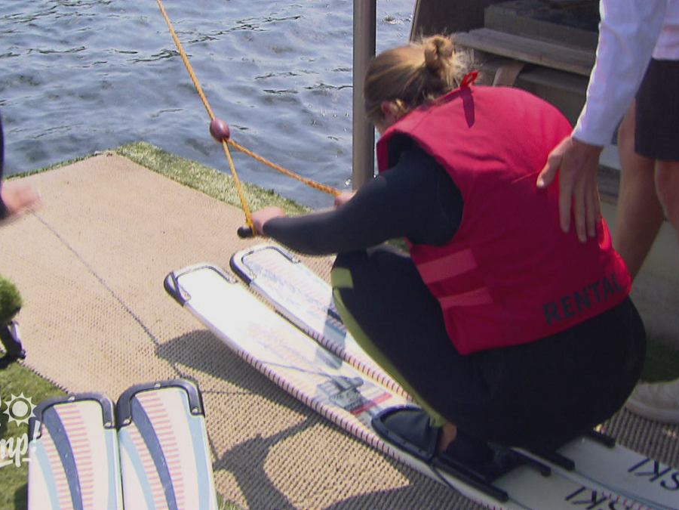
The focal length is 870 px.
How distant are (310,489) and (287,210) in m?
1.95

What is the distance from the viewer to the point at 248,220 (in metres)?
2.57

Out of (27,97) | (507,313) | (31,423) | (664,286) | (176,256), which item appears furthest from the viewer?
(27,97)

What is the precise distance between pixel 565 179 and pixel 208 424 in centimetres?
126

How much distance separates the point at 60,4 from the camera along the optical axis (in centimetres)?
939

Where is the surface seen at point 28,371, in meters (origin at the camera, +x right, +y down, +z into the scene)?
(-0.97, 0.36, 2.74)

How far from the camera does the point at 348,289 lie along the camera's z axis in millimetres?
2184

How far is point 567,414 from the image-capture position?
198 cm

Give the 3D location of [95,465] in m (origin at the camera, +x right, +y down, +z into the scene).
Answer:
(-0.62, 0.53, 2.21)

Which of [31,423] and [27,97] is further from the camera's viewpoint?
[27,97]

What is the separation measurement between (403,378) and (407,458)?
304mm

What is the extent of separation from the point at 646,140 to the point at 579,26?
138cm

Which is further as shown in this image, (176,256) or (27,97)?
(27,97)

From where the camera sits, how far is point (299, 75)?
7.33 meters

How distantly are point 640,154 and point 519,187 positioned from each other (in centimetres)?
78

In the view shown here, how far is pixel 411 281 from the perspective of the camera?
2091mm

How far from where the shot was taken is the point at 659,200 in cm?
251

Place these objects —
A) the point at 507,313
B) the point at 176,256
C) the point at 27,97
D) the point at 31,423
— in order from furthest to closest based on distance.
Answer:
the point at 27,97, the point at 176,256, the point at 31,423, the point at 507,313

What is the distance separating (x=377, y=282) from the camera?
6.95 feet

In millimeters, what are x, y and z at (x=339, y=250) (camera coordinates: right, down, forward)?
(1, -11, 2031)

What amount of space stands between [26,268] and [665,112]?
243 cm

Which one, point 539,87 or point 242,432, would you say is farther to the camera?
point 539,87

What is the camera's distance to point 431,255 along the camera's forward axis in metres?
1.93
